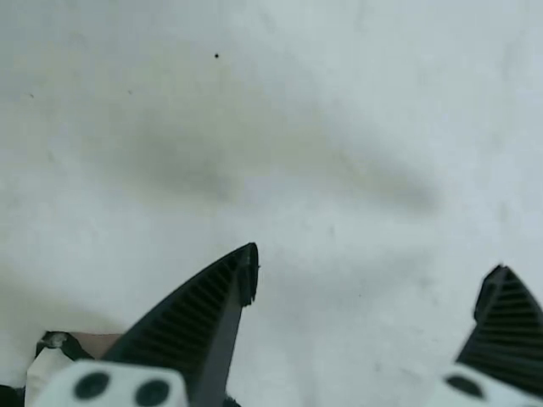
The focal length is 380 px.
[request] What distance separates the spot at (193, 97) from the camera?
[reply] 125 millimeters
[request] In terms of distance from the camera, does the spot at (192, 325) exceed the spot at (30, 259)? (Y/N)
[reply] N
[request] Please report the distance between the lens and the spot at (36, 335).
[reply] 206 millimeters
[request] the depth at the spot at (109, 274)?
[reply] 173 millimeters
[request] In the actual world, the spot at (265, 75) is how far from the spot at (193, 97)?
[reply] 25 millimeters
[request] i need the depth for the spot at (265, 75)
[reply] 118 millimeters
[request] So how far away from us is the spot at (200, 96) in this picture?
[reply] 124 millimeters
